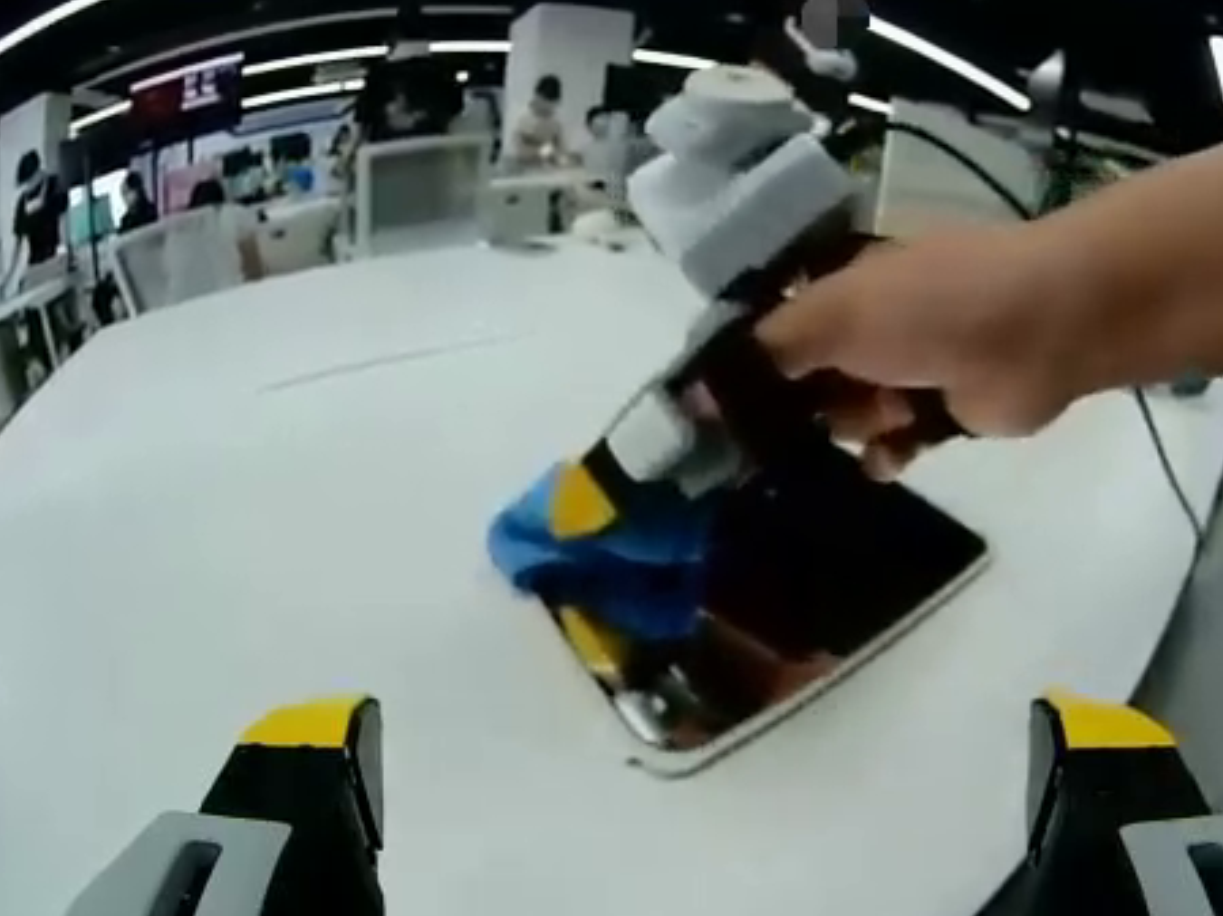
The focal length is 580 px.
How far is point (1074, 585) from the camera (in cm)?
27.9
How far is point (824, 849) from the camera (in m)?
0.158
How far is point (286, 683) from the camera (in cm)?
18.9
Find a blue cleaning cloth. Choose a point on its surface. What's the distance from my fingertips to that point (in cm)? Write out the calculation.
Where the fingertips would meet: pixel (677, 672), depth ≈ 12.4 cm
Blue cleaning cloth: pixel (637, 574), depth ≈ 25.4 cm
Ahead = object depth − fingertip depth = 25.4 − 12.4 = 13.0 cm
Right of the fingertips ≈ -2.0 cm
Down from the fingertips ≈ 0.6 cm
Distance = √(ahead² + right² + down²) = √(13.0² + (-2.0)² + 0.6²) = 13.2 cm
